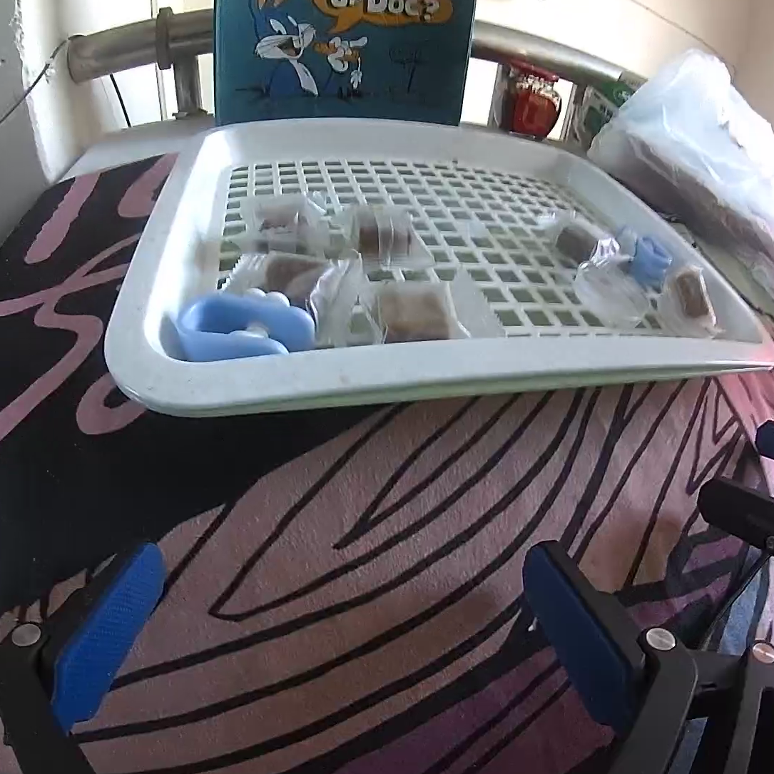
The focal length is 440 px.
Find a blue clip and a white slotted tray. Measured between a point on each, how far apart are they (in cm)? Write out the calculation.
Blue clip: pixel (213, 326), depth ≈ 13.4 cm
White slotted tray: pixel (474, 191), depth ≈ 25.0 cm
Difference in the image plane ≈ 17.4 cm
Depth difference = 25.0 - 13.4 = 11.6 cm
Distance = sqrt(difference in the image plane^2 + depth difference^2) = sqrt(17.4^2 + 11.6^2) = 20.9 cm
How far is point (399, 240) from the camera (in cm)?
17.2
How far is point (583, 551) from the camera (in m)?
0.119
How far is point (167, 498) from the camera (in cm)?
12.4
